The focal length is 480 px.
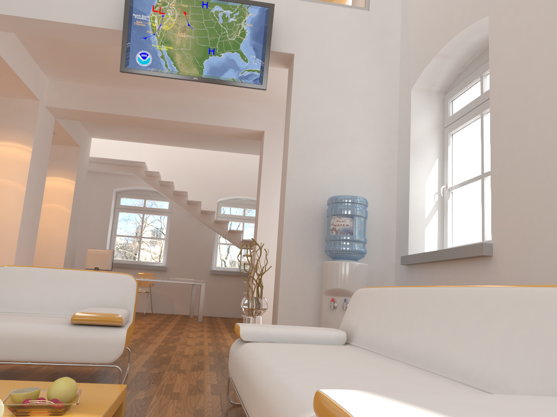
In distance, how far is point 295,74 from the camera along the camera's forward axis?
4.85 m

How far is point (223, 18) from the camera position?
15.1 ft

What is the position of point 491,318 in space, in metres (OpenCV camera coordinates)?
(0.62, 0.32, 1.41)

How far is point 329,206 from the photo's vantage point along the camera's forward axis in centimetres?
438

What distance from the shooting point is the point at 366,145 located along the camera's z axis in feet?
15.9

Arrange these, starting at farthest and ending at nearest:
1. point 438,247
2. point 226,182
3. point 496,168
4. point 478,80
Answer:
point 226,182 → point 438,247 → point 478,80 → point 496,168

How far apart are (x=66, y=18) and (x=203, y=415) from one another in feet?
13.1

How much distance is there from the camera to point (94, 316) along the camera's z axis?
2.58m

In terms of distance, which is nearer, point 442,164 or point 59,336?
point 59,336

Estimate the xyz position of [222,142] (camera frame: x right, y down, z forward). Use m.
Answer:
(-1.09, -1.28, 9.32)

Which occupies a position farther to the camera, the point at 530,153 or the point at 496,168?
the point at 496,168

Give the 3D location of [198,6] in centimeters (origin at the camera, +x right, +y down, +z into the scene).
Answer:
(-75, -191, 456)

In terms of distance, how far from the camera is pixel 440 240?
4.47 m

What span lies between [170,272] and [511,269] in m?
8.60

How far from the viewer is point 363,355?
1.94 meters

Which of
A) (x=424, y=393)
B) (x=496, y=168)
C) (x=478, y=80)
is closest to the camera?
(x=424, y=393)

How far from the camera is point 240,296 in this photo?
10.7 m

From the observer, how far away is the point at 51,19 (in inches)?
180

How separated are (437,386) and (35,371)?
2.72m

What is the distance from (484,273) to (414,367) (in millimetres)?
1740

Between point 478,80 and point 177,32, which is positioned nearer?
point 478,80

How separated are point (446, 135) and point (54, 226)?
689 cm

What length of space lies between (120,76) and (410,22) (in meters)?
3.93
